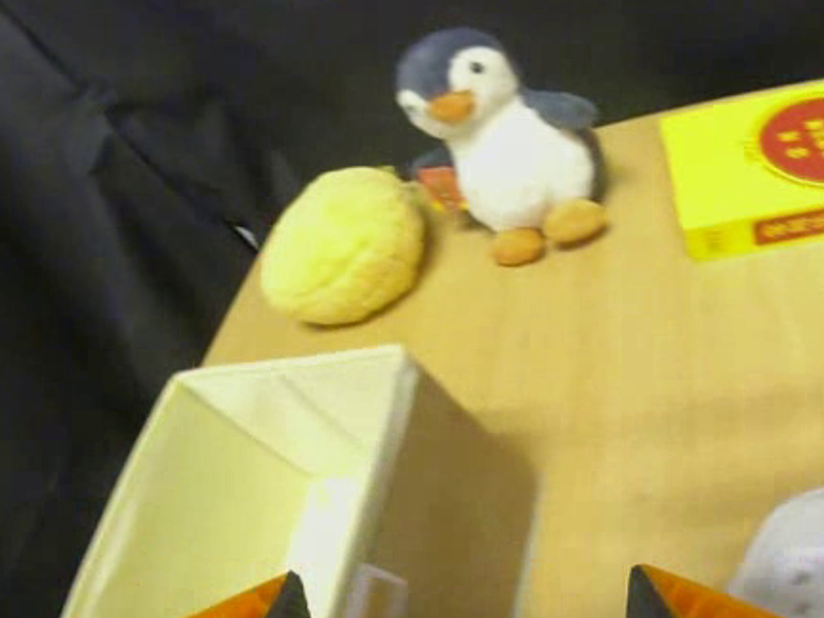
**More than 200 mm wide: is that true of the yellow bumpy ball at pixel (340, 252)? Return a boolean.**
False

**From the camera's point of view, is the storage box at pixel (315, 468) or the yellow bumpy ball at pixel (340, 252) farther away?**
The yellow bumpy ball.

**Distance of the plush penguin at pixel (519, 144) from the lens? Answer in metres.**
0.482 m.

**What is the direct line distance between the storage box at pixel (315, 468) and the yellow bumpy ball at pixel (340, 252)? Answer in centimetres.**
21.1 cm.

